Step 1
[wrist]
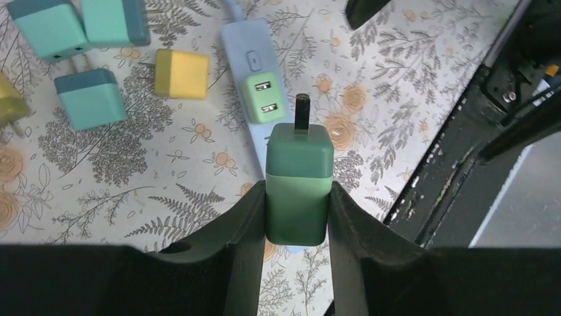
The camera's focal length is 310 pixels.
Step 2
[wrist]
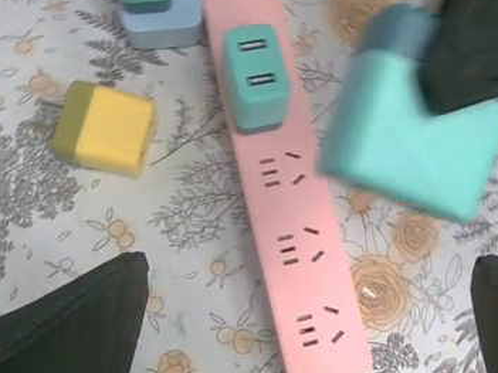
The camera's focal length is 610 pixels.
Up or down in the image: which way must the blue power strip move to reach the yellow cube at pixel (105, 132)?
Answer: Down.
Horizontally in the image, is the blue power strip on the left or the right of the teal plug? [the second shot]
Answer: Left.
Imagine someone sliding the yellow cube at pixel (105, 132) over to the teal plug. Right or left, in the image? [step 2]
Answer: Right.
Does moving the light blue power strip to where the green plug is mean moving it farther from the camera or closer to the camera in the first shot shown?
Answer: Closer.
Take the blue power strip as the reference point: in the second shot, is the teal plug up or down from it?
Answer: Down.
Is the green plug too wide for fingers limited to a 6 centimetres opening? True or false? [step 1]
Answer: False.
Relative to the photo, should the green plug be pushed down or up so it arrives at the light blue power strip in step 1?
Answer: Up.
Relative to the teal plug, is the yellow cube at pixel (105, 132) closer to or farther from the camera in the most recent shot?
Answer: Farther.
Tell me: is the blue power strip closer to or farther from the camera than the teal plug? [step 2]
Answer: Farther.
